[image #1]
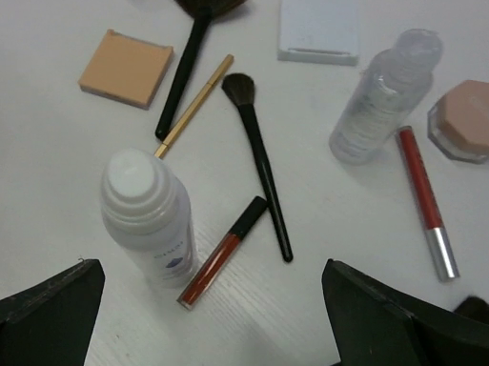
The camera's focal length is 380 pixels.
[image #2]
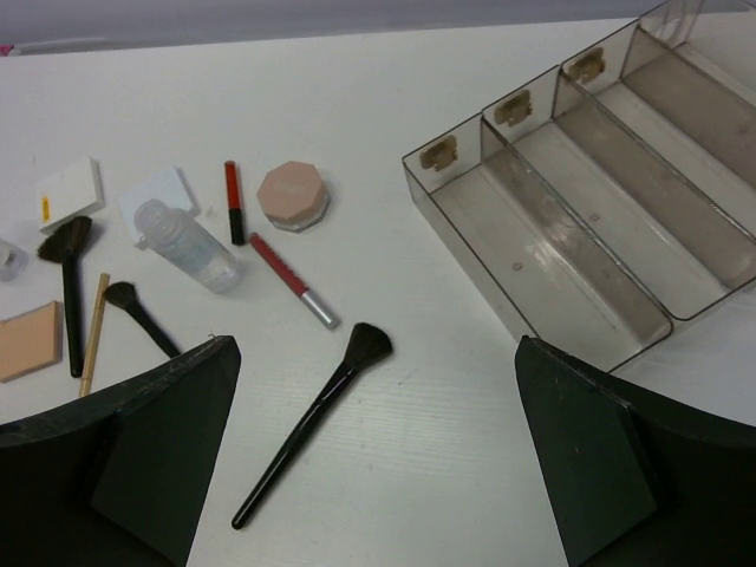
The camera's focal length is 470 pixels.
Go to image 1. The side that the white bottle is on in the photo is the right.
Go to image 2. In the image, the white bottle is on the left.
